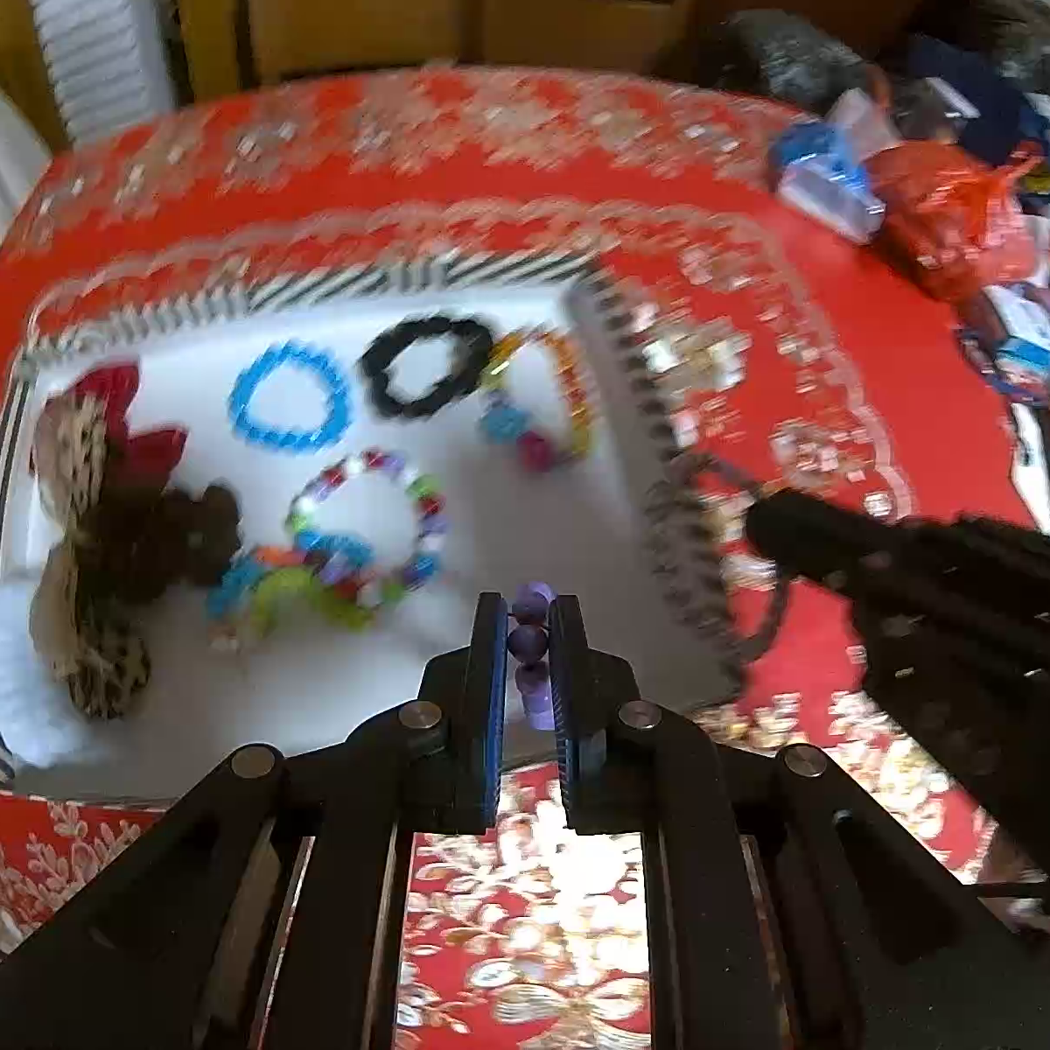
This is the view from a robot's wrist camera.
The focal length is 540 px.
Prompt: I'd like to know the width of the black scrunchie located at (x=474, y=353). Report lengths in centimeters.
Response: 6.6 centimeters

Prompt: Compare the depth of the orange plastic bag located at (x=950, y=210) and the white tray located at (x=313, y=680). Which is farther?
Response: the orange plastic bag

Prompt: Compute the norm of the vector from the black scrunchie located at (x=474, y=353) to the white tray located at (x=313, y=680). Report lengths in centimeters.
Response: 16.7 centimeters

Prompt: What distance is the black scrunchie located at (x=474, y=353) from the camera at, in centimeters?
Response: 25.7 centimeters

